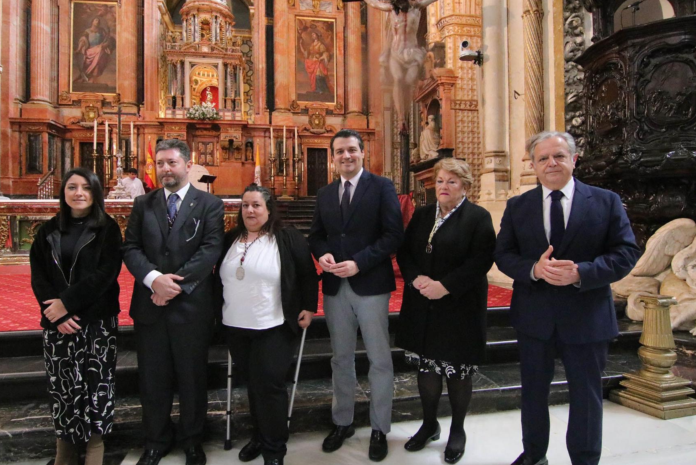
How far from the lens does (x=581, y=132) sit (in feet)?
17.9

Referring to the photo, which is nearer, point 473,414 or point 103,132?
point 473,414

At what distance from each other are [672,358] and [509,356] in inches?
41.9

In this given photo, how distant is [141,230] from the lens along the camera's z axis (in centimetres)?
248

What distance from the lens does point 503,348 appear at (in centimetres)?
373

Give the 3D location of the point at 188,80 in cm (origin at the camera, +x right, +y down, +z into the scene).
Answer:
(-497, -474, 1426)

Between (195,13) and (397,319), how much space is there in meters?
14.1

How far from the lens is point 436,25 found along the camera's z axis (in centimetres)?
974

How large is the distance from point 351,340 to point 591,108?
13.2ft

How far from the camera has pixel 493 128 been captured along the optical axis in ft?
21.4

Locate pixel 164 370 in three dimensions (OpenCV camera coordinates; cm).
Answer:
(-97, 73, 244)

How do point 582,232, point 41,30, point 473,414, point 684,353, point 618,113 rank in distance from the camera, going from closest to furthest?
point 582,232, point 473,414, point 684,353, point 618,113, point 41,30

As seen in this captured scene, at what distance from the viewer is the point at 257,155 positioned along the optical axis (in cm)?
1323

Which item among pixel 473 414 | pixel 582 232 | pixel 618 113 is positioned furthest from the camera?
pixel 618 113

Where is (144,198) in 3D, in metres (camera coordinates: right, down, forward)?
(-1.12, -0.19, 2.52)

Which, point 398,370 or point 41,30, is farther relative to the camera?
point 41,30

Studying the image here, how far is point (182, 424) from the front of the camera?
2468 millimetres

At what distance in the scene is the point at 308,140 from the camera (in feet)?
49.5

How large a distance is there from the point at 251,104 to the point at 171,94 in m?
2.59

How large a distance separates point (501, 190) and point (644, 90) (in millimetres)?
2276

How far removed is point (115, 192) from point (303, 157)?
7670 millimetres

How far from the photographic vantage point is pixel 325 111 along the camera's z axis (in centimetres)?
1527
